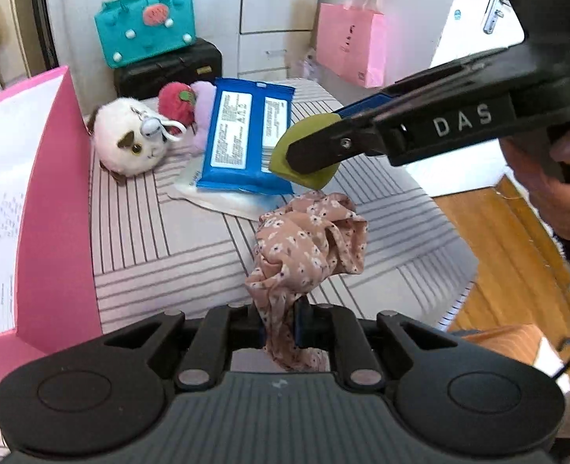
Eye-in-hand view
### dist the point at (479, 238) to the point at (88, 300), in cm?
around 141.4 cm

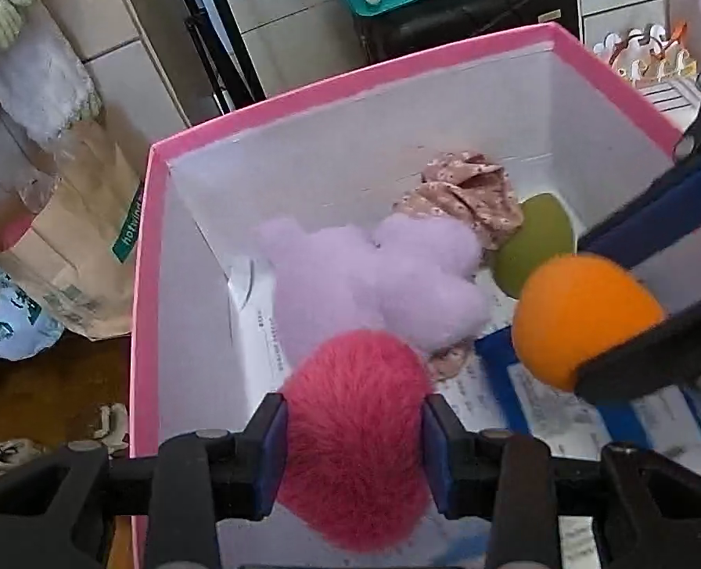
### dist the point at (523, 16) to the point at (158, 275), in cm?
around 77.6 cm

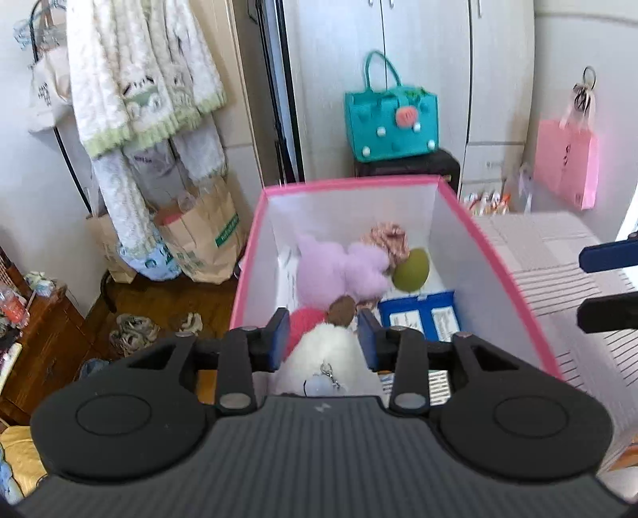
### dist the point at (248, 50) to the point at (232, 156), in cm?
around 43.4 cm

